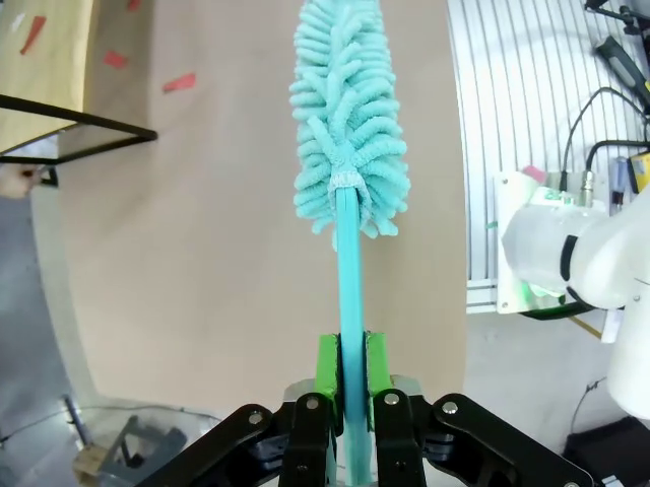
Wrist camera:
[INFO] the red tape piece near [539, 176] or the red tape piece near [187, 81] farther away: the red tape piece near [539, 176]
